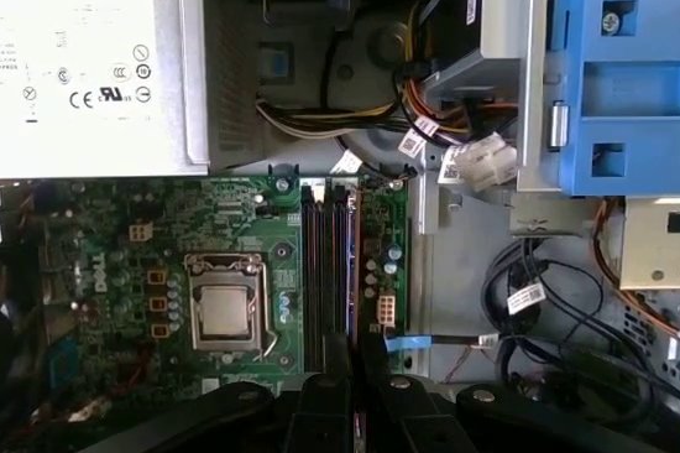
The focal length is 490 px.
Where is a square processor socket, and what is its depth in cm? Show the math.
Pixel: (229, 290)
Endpoints: (225, 254), (235, 350)
Span in pixels = sqrt((235 - 225)^2 + (350 - 254)^2) = 97 px
Actual span: about 6.5 cm
Distance = focal length * actual span / span in pixels = 490 * 6.5 / 97 = 32.8 cm
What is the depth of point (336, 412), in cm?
10.1
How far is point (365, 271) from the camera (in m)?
0.31
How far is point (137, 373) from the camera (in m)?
0.33
